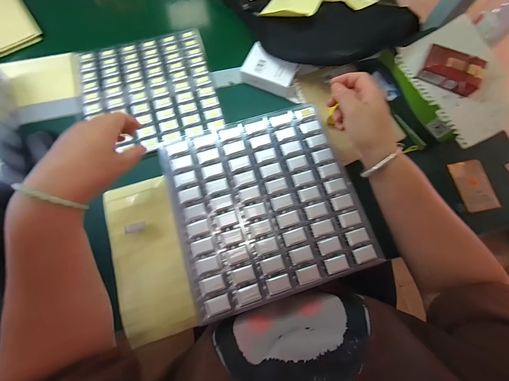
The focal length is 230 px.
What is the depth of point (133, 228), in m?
0.38
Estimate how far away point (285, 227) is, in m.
0.34
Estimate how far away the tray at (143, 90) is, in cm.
46.5
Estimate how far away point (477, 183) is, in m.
0.40
